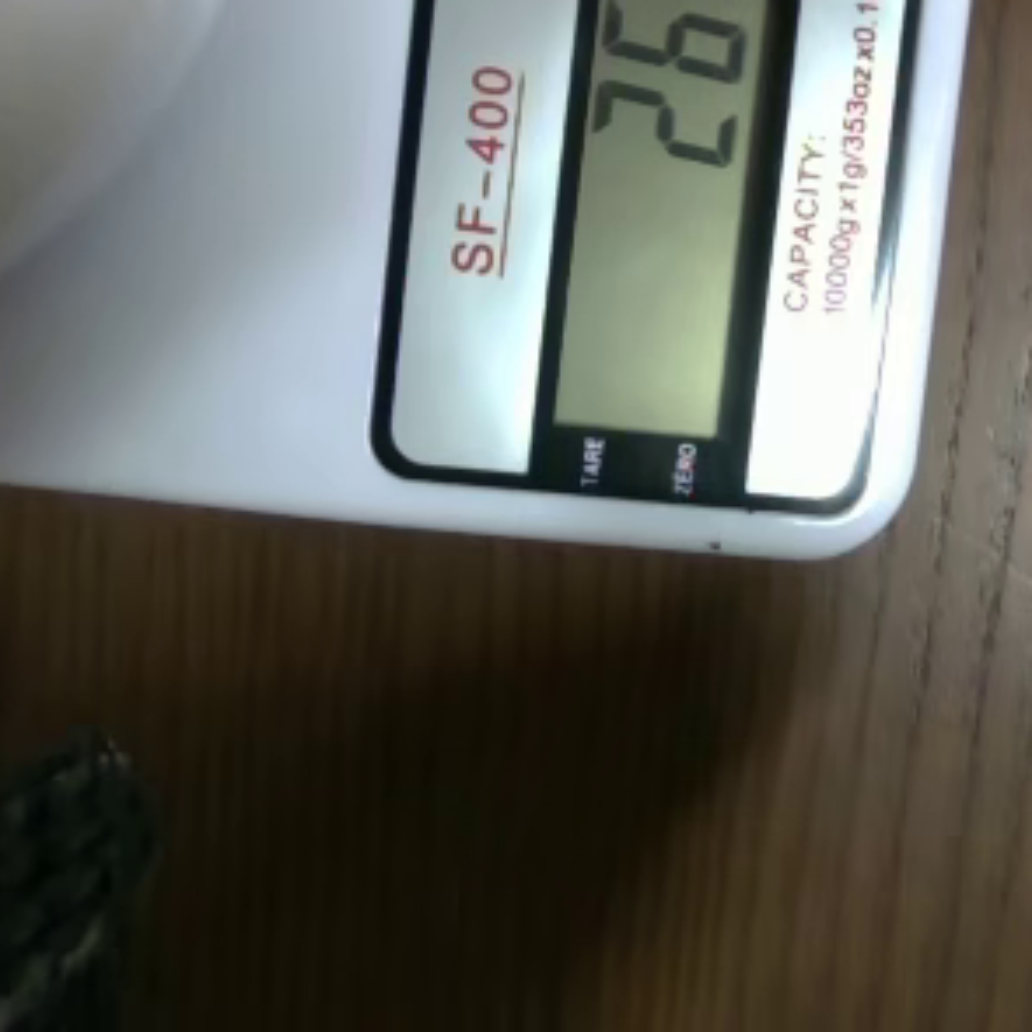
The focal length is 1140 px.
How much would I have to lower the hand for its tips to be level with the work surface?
54 mm
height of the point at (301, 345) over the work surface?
23 mm
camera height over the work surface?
147 mm
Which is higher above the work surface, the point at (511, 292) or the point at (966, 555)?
The point at (511, 292)
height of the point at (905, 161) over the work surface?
16 mm
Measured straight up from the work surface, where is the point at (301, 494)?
23 mm
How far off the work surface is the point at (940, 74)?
15 mm
